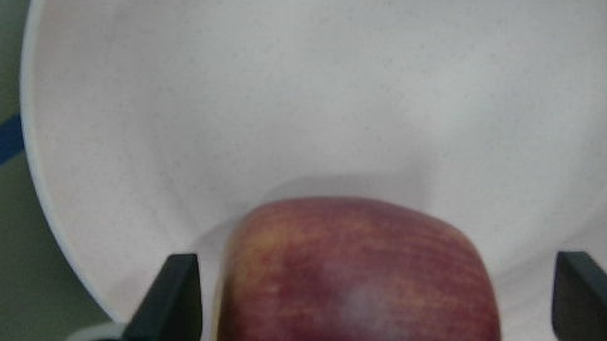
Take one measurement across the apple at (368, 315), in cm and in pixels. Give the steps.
Actual size: about 6.0 cm
Edge pixels: (218, 315), (498, 315)
Apparent size = 498 - 218 = 280 px
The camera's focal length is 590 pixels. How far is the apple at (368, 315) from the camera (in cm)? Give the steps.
Depth = focal length * actual size / apparent size = 590 * 6.0 / 280 = 12.6 cm
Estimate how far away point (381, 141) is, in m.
0.17
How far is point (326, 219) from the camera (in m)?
0.13
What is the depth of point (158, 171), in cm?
16.1
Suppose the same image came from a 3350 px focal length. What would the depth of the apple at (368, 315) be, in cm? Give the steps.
Depth = focal length * actual size / apparent size = 3350 * 6.0 / 280 = 71.8 cm
